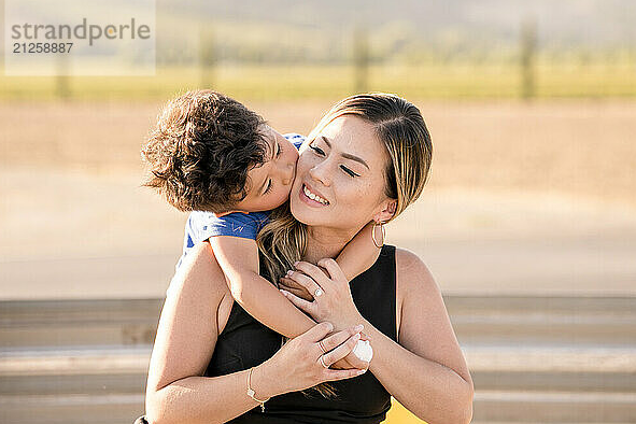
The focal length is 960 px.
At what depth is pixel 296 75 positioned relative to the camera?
32.0 m

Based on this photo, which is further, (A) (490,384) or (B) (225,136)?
(A) (490,384)

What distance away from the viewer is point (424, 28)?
44321 mm

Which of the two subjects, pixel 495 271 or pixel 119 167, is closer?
pixel 495 271

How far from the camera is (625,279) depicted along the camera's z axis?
27.2 ft

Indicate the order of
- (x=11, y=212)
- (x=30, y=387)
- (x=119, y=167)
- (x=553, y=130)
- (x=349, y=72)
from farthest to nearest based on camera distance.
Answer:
(x=349, y=72)
(x=553, y=130)
(x=119, y=167)
(x=11, y=212)
(x=30, y=387)

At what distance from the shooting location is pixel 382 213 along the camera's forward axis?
77.1 inches

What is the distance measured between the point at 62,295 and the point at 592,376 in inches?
189

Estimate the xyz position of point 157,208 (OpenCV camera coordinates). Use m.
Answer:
(-2.24, -0.05, 13.47)

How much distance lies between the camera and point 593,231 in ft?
38.4

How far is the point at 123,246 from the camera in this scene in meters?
10.5

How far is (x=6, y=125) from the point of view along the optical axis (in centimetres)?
2210

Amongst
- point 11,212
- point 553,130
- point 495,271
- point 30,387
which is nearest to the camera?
point 30,387

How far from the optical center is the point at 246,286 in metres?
1.79

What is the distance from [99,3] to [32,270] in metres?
44.5

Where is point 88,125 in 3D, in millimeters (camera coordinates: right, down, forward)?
(-5160, -1950, 21695)

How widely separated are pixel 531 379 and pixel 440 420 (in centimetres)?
169

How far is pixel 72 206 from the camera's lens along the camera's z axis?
13.9m

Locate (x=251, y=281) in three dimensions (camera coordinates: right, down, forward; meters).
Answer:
(-0.12, 0.13, 1.79)

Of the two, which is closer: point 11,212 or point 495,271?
point 495,271

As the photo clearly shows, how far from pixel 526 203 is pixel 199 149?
1272cm

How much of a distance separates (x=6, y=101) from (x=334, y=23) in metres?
32.2

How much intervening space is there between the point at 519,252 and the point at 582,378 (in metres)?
6.45
